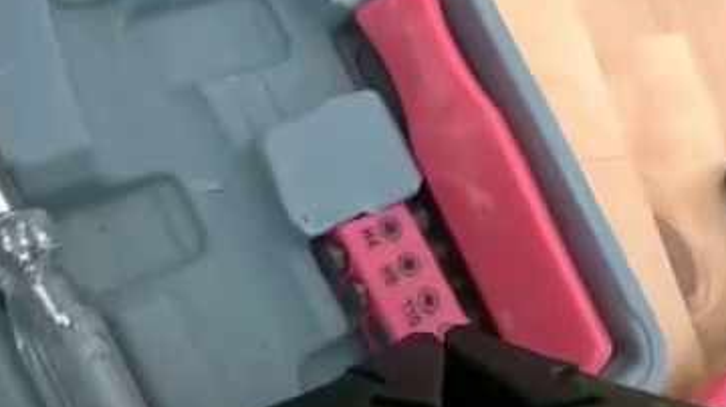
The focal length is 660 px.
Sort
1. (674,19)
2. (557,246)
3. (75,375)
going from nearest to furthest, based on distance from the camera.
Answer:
(75,375)
(557,246)
(674,19)

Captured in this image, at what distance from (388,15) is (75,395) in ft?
0.294

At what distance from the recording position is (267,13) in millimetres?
139

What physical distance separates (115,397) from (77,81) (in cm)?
5.6

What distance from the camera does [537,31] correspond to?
18.3cm

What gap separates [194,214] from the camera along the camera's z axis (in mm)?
121

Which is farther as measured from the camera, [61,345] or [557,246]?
[557,246]

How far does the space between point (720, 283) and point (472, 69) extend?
11.1 cm

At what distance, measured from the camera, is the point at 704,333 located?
0.579ft

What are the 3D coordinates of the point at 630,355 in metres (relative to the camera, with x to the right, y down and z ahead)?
(0.051, 0.029, 0.123)

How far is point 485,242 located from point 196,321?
55 millimetres

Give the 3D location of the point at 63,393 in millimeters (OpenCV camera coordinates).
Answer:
(-46, 29, 99)

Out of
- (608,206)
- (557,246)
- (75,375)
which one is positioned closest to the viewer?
(75,375)

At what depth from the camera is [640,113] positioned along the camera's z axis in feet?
0.628

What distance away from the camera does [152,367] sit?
0.110 meters

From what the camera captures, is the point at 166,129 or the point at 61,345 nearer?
the point at 61,345

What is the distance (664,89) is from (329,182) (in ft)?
0.419

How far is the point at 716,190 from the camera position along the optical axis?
0.197 meters

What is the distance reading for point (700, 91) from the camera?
0.208m

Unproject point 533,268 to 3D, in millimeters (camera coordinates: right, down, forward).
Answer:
(32, 12, 122)

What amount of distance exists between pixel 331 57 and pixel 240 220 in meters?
0.041

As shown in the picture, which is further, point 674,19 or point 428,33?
point 674,19

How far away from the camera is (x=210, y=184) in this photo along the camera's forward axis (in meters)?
0.123
